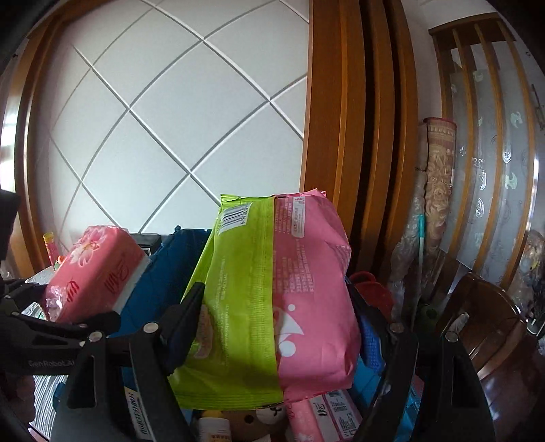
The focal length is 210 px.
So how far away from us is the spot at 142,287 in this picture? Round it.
I'd say 0.31 m.

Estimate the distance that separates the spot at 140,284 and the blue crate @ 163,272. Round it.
Roughly 0.10 m.

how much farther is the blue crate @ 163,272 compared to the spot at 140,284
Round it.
0.10 m.

